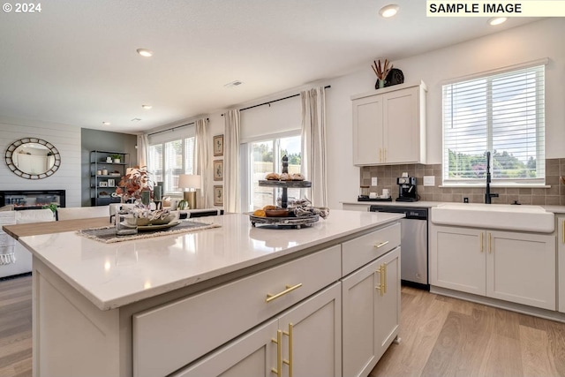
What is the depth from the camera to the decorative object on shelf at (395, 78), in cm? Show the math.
Opposite edges: (385, 78), (404, 78)
Physical span parallel to the image plane ≈ 24.0 cm
Span in pixels = 404 - 385 = 19 px
Focal length ≈ 280 px
Depth = focal length × physical span / span in pixels = 280 × 24.0 / 19 = 353.7 cm
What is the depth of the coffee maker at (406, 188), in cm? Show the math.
Opposite edges: (406, 176), (406, 201)
Physical span parallel to the image plane ≈ 29.7 cm
Span in pixels = 201 - 176 = 25 px
Depth = focal length × physical span / span in pixels = 280 × 29.7 / 25 = 332.6 cm
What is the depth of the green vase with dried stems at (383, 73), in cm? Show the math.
Opposite edges: (380, 59), (380, 88)
Physical span parallel to the image plane ≈ 36.8 cm
Span in pixels = 88 - 59 = 29 px
Depth = focal length × physical span / span in pixels = 280 × 36.8 / 29 = 355.3 cm
